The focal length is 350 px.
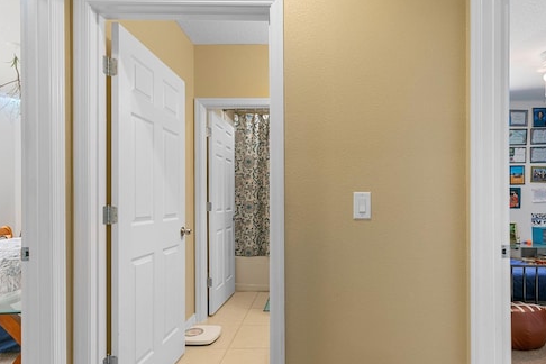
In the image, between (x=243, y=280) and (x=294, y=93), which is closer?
(x=294, y=93)

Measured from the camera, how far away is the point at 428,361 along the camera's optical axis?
4.80 feet

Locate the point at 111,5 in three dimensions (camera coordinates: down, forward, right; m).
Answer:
(-0.79, 1.67, -0.71)

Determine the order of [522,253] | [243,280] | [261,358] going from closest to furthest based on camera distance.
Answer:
[261,358]
[522,253]
[243,280]

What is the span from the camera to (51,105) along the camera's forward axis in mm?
1540

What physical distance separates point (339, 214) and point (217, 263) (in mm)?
2324

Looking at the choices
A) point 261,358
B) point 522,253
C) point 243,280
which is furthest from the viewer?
point 243,280

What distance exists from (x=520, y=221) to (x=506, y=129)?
4.46m

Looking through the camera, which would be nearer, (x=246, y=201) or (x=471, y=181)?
(x=471, y=181)

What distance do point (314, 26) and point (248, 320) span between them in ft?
8.65

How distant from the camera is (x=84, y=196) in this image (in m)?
1.62

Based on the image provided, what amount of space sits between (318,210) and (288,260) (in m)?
0.26

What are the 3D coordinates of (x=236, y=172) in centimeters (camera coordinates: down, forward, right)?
(-12, 458, -46)

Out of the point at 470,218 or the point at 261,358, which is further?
the point at 261,358

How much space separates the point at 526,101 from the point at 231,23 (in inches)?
178

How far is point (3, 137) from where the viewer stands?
16.8 ft

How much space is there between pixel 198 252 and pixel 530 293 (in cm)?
287

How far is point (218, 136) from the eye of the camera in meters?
3.70

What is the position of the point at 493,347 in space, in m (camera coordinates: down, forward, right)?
(0.69, 1.33, 0.92)

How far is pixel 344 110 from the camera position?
1.56m

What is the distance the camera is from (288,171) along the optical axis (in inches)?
61.8

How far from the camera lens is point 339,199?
155 centimetres

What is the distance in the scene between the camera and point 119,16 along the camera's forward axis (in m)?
1.74
